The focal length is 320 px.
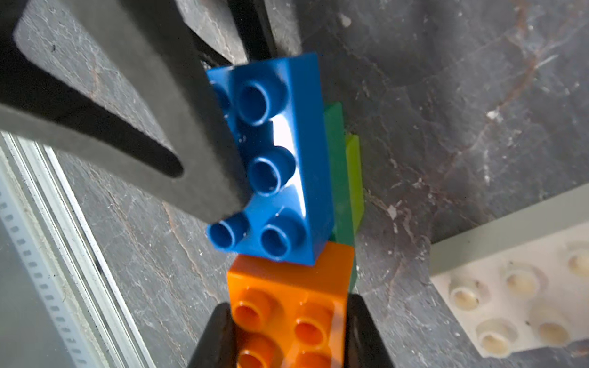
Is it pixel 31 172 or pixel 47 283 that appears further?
pixel 47 283

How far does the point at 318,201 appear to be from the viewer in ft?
0.270

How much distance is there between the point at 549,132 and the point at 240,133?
0.308 ft

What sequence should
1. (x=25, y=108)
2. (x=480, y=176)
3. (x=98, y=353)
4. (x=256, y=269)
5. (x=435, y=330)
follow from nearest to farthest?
(x=25, y=108) < (x=256, y=269) < (x=480, y=176) < (x=435, y=330) < (x=98, y=353)

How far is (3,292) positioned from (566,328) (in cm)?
46.1

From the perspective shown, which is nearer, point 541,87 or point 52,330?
point 541,87

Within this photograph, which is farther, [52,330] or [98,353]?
[52,330]

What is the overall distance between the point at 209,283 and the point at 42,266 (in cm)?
19.2

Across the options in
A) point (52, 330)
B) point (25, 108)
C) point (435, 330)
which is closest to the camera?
point (25, 108)

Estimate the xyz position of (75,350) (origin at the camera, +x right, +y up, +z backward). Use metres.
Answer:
(-0.206, -0.144, -0.306)

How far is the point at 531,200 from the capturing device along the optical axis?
10.8 cm

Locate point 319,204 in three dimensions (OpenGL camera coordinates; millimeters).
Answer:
(6, -5, -83)

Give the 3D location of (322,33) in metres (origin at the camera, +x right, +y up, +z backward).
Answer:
(0.010, 0.053, -0.114)

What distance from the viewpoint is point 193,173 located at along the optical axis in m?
0.069

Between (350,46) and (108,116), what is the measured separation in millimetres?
82

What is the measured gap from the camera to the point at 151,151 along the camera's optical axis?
72 millimetres

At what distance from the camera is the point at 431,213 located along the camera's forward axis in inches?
4.83

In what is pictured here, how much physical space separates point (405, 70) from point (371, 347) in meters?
0.080

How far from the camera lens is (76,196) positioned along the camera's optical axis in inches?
8.77

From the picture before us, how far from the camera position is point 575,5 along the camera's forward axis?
0.279 feet

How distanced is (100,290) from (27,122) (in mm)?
232

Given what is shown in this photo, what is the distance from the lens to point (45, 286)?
0.289 metres

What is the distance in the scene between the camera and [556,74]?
0.303 feet
